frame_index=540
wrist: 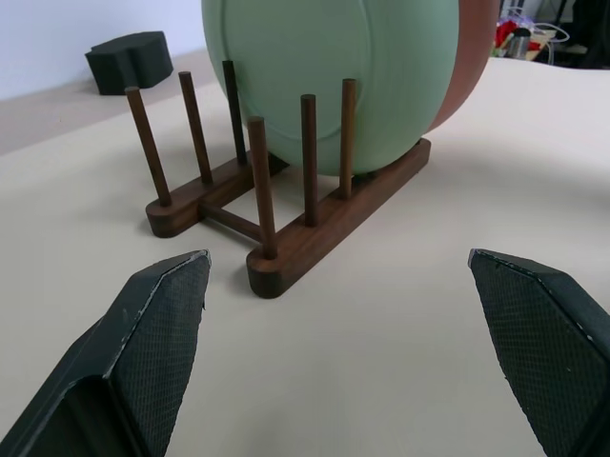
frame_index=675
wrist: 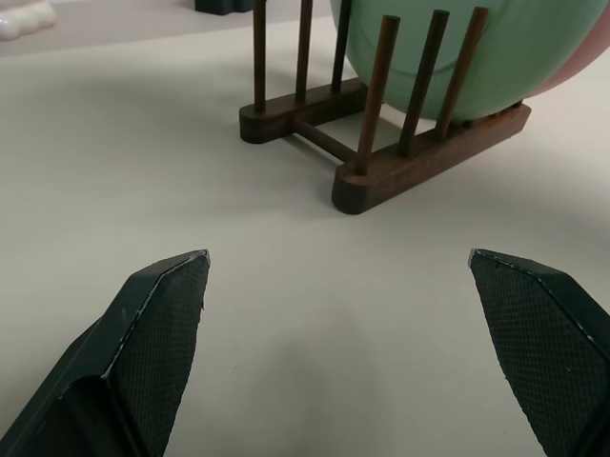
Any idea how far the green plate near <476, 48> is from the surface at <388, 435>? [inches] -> 7.7 inches
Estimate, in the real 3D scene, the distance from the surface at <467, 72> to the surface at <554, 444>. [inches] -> 7.6 inches
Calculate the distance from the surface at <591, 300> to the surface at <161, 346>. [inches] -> 3.2 inches
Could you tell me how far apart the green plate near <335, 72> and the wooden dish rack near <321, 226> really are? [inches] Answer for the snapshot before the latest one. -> 3.6 inches
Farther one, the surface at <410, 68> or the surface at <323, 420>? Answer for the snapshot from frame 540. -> the surface at <410, 68>
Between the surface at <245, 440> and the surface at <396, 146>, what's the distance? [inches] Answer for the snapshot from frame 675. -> 6.9 inches
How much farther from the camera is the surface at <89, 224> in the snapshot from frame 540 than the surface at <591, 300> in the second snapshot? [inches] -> 7.8 inches
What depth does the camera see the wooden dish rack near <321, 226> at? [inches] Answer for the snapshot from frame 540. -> 8.9 inches
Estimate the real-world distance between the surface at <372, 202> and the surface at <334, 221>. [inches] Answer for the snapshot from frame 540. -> 1.7 inches
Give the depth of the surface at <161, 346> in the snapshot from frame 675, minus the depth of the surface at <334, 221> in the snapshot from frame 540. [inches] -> -6.3 inches
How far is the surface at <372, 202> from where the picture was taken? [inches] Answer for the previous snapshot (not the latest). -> 10.3 inches
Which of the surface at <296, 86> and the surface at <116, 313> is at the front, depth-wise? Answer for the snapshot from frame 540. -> the surface at <116, 313>
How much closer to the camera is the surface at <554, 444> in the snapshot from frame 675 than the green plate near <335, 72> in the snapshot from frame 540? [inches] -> 5.9 inches
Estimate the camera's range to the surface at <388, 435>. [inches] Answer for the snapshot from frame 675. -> 4.5 inches
